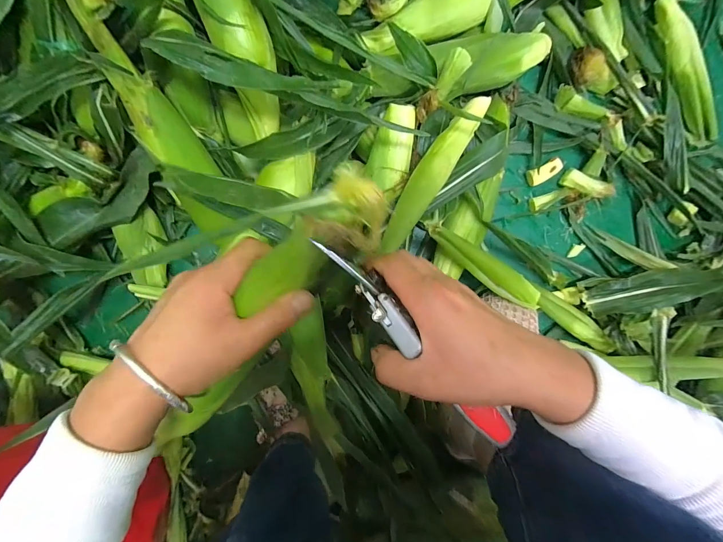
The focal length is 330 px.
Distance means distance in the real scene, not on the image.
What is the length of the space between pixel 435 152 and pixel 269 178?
0.614ft

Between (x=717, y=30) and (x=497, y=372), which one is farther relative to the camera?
(x=717, y=30)

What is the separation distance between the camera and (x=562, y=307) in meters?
0.46

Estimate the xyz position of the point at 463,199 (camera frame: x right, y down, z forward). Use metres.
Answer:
(0.126, -0.089, 0.412)

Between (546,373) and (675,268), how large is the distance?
44.4 centimetres

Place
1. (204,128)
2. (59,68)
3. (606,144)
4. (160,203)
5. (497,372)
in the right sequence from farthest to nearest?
1. (606,144)
2. (160,203)
3. (204,128)
4. (59,68)
5. (497,372)

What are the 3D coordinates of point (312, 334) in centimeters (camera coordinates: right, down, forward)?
(-5.9, 7.7, 40.0)

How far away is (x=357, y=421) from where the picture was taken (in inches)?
16.18

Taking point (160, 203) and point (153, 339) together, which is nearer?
point (153, 339)

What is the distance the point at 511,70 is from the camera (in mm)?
391

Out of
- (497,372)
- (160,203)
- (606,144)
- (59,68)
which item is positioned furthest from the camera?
(606,144)

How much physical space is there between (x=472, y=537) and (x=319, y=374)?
25.2cm

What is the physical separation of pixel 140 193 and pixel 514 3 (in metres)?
0.52

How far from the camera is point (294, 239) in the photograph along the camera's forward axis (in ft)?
0.68

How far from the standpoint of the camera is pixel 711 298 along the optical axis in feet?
1.54

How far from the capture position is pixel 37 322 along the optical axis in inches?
14.41

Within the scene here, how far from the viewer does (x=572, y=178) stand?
46.6 centimetres

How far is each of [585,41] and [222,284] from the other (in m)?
0.55

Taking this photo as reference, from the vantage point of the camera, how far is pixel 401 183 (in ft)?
1.23

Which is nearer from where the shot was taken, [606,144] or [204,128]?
[204,128]

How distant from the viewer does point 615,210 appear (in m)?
0.49

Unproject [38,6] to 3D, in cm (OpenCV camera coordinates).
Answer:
(-28.0, -23.0, 28.3)

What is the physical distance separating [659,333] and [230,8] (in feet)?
1.97
